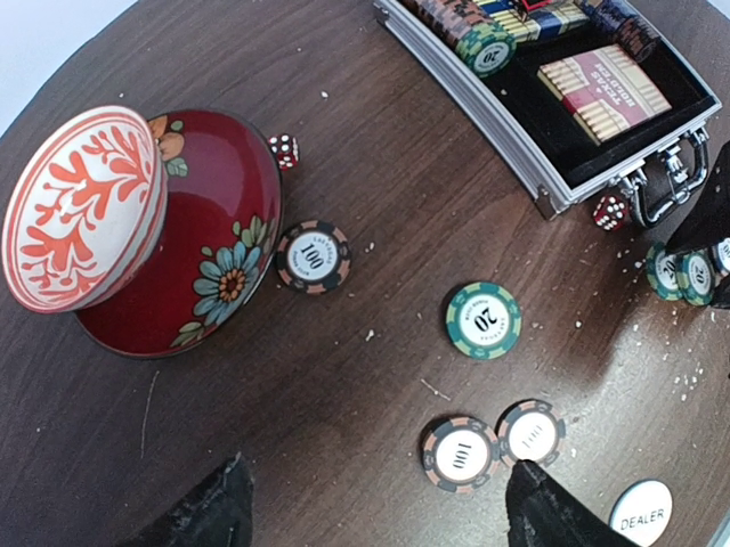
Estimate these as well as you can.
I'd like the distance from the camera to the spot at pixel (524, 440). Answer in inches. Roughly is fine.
7
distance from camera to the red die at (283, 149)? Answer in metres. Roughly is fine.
0.21
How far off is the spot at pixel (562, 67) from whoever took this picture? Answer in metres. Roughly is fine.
0.21
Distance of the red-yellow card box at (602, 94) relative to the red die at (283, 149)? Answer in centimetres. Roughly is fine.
21
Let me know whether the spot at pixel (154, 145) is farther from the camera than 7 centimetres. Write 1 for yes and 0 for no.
1
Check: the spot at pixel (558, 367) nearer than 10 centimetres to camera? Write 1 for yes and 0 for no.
0
